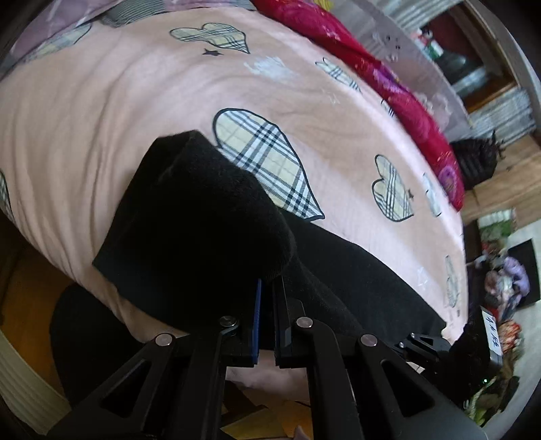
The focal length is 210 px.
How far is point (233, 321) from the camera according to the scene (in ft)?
0.24

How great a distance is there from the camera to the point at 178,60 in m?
0.28

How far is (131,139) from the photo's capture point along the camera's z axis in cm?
20.4

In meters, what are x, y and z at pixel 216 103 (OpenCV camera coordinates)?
(-0.080, -0.201, 0.288)

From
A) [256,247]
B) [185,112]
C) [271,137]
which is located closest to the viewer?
[256,247]

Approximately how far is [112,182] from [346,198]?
0.37 metres

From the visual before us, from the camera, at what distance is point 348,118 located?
1.621 ft

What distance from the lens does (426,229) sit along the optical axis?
552 millimetres

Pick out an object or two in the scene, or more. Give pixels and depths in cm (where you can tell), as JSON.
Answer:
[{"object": "floor", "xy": [25, 299]}, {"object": "black pants", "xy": [196, 216]}, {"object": "sheet", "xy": [135, 101], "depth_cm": 21.5}]

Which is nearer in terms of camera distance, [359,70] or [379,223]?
[379,223]

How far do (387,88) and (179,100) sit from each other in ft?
3.10

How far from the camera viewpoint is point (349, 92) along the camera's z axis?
1.896 ft

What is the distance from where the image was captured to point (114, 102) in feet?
0.65

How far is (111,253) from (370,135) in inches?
25.78

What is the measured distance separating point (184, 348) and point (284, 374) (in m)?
0.20

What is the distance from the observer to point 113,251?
0.14 m

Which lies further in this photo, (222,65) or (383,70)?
(383,70)

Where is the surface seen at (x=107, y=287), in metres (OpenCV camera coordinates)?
(-0.153, 0.058, 0.154)
